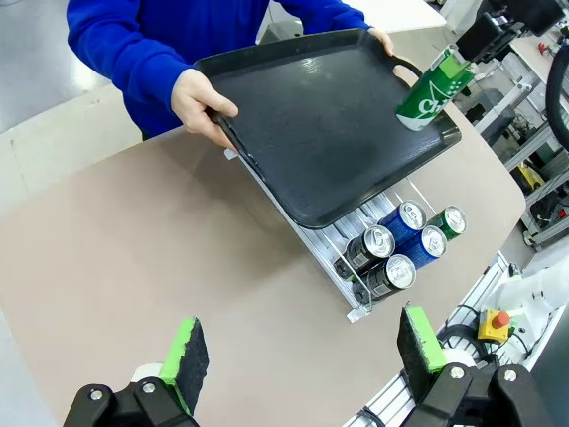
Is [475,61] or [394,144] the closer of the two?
[475,61]

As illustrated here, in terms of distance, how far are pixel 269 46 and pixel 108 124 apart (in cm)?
138.5

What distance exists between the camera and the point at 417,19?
1.20 meters

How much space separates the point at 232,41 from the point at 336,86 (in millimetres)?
264

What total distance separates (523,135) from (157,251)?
313.6 centimetres

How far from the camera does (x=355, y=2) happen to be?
1.11 meters

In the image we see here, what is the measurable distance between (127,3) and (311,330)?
63.2 centimetres

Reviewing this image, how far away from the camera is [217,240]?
57.7 centimetres

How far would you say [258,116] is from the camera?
1.609 ft

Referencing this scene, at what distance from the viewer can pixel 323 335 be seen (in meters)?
0.56

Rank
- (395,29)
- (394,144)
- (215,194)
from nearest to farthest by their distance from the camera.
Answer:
(394,144)
(215,194)
(395,29)

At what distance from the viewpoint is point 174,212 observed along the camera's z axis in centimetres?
57.5

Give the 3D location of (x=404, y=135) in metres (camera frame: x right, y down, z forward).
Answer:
(0.198, -0.129, 0.563)

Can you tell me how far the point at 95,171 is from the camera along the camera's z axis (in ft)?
1.84

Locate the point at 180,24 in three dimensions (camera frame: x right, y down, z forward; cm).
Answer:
(-19.0, -35.1, 58.4)

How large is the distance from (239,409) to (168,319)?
17.2cm

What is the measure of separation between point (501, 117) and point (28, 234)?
2.39 meters

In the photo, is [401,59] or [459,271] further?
[459,271]

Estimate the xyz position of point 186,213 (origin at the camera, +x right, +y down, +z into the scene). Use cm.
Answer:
(-16.2, 0.0, 57.9)

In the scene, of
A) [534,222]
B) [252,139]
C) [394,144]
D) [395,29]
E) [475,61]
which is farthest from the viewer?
[534,222]

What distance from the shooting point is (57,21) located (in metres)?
1.83

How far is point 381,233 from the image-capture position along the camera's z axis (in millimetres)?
521
